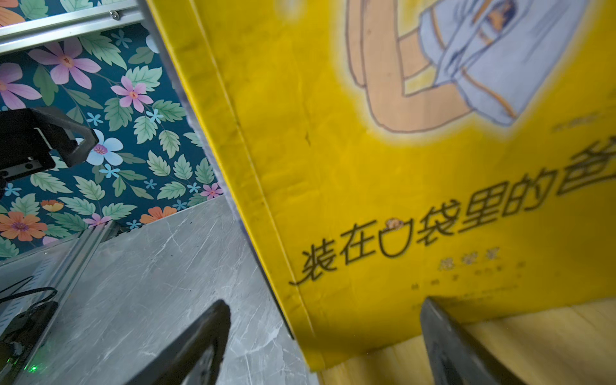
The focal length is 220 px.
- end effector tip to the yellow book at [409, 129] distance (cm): 8
